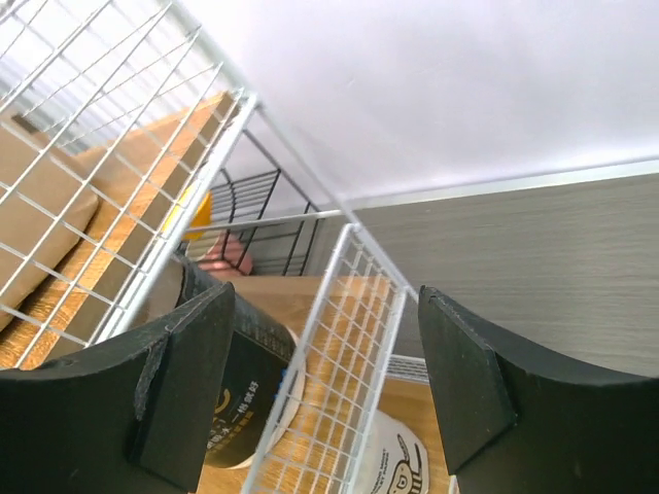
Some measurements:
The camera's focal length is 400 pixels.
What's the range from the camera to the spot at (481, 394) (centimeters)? ~8.7 centimeters
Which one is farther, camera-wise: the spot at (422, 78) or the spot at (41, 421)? The spot at (422, 78)
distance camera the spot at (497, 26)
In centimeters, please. ~41.9 centimeters
